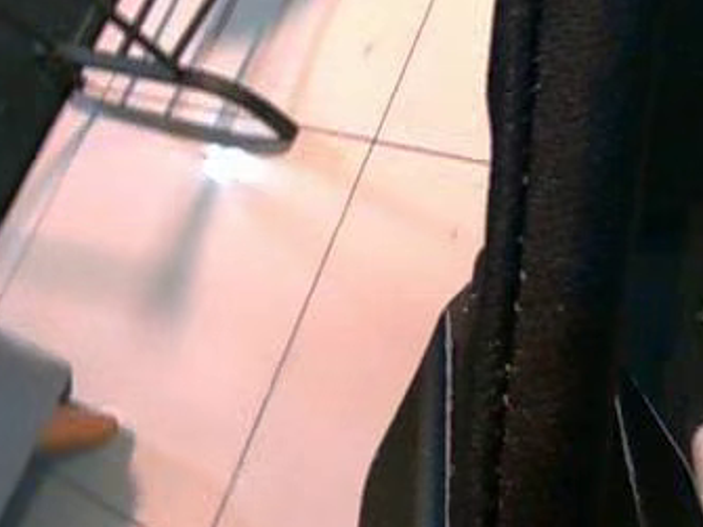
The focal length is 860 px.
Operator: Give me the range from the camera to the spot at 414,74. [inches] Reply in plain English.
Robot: 42.1 inches, roughly.
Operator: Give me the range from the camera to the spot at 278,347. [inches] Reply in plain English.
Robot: 41.0 inches, roughly.
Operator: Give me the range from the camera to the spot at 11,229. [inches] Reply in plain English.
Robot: 52.5 inches, roughly.
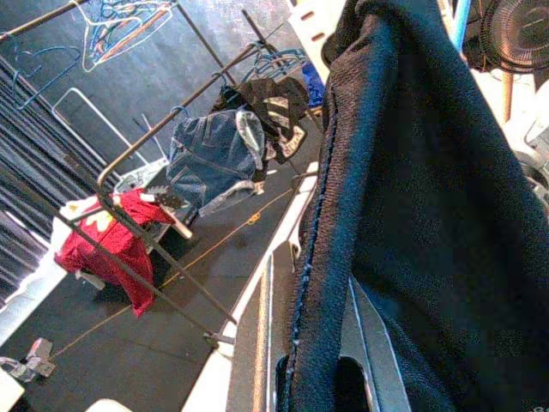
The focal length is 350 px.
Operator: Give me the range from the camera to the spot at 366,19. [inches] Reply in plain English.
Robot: 3.6 inches, roughly.
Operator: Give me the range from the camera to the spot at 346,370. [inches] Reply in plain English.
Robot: 2.6 inches, roughly.
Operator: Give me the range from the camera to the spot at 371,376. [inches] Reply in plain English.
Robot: 2.4 inches, roughly.
